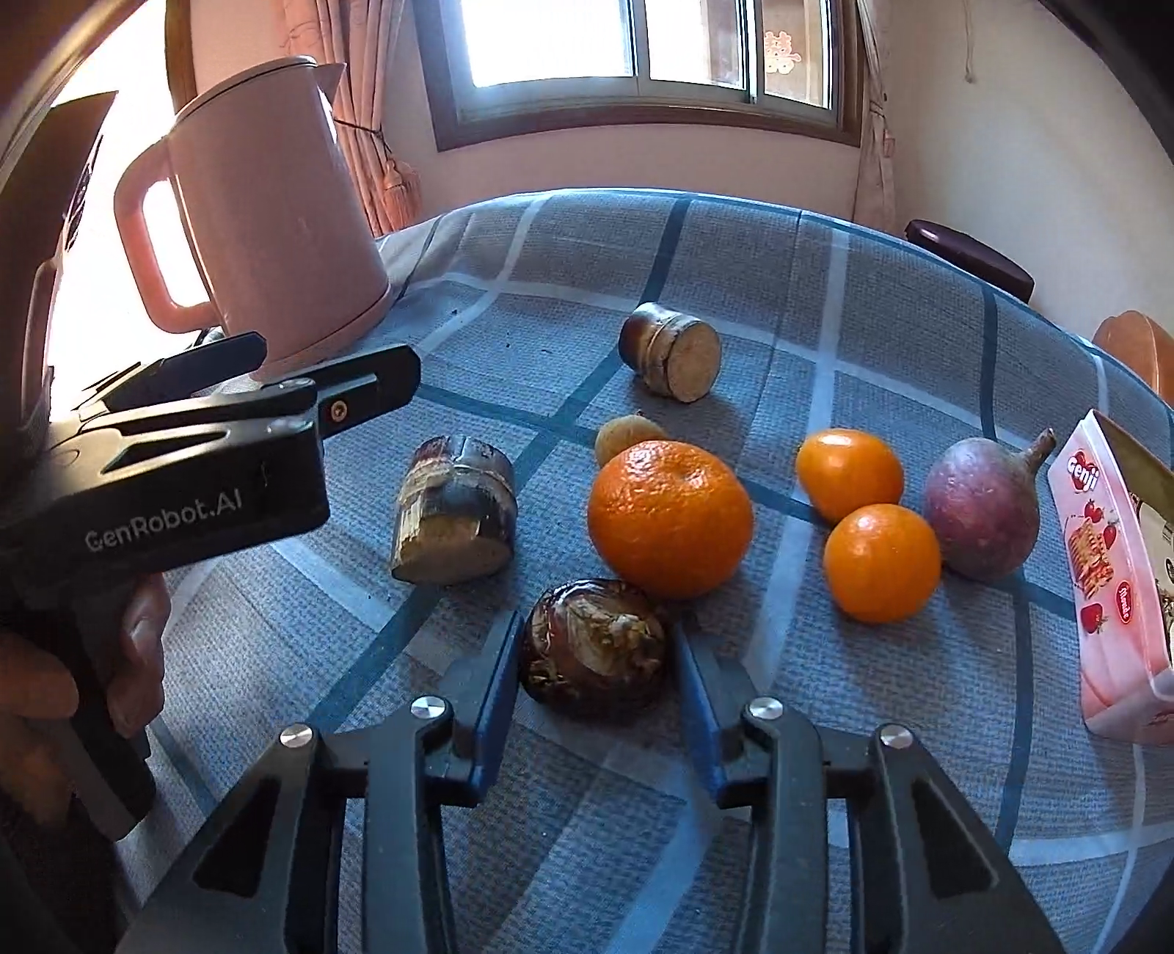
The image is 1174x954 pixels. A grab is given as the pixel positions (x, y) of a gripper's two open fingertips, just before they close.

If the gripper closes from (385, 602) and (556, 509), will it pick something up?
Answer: Yes

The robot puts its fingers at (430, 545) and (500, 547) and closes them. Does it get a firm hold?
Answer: No

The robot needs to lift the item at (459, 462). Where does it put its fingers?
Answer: [[387, 542], [555, 519]]

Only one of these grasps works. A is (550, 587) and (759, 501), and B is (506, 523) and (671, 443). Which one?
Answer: A

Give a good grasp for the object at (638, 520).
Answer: [[556, 529], [780, 558]]

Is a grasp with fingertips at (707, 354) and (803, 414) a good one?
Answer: No

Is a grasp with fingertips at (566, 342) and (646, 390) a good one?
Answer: No

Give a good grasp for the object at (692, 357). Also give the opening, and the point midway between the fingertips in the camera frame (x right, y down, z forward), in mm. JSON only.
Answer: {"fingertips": [[576, 372], [759, 365]], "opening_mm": 87, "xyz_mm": [36, -63, 197]}

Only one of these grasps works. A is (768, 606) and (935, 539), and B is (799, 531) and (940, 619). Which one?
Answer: B

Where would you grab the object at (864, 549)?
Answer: [[803, 522], [933, 643]]

